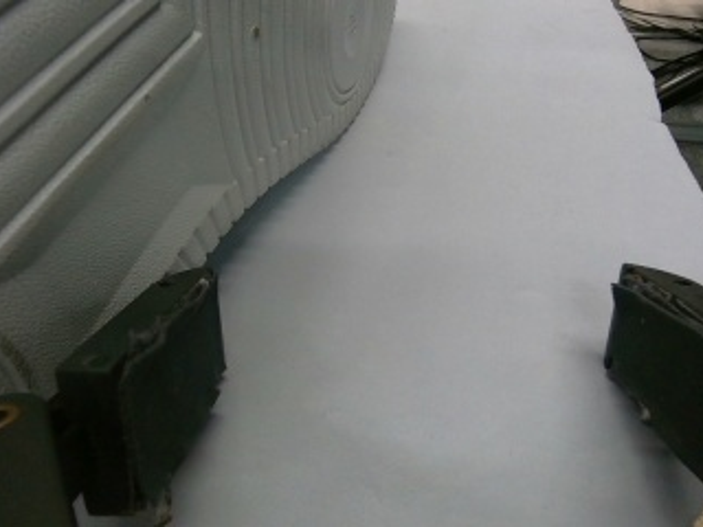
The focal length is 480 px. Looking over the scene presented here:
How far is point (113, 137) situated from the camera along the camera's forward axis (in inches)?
2.84

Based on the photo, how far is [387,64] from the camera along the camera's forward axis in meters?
0.185

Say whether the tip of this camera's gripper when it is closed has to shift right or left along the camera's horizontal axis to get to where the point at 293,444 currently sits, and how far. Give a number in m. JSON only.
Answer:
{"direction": "left", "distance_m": 0.025}

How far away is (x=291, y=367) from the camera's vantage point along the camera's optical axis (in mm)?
105

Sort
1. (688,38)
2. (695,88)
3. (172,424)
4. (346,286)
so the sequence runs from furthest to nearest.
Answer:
(688,38)
(695,88)
(346,286)
(172,424)

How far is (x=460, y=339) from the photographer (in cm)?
10.7

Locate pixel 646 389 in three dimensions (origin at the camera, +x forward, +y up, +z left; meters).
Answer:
(0.077, -0.021, -0.050)

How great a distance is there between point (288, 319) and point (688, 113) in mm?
1464

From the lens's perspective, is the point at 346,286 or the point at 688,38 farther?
the point at 688,38

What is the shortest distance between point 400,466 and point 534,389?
0.106 feet

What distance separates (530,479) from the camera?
3.42 inches

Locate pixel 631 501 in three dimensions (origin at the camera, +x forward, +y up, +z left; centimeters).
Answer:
(8.3, -4.3, -5.1)

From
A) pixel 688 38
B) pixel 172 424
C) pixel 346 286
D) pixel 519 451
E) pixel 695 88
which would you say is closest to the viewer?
pixel 172 424

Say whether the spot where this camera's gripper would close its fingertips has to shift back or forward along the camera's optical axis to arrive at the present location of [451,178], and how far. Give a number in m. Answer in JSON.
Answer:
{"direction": "forward", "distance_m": 0.030}

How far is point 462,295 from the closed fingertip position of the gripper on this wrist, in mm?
13

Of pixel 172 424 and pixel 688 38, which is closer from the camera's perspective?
pixel 172 424

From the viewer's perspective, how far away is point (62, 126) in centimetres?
6.5

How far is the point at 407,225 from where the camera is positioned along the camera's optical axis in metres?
0.130

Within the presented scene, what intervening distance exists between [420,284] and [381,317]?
1.4 cm

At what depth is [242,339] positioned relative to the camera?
11.0cm

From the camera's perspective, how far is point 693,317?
70 millimetres

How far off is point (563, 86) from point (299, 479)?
0.519ft

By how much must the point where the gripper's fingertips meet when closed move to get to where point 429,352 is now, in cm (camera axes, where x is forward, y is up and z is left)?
(-0.7, -1.3, -0.3)

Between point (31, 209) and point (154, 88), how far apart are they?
1.06 inches

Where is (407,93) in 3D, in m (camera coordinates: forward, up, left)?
(0.172, 0.062, -0.021)

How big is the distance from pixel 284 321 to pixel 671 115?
1.435m
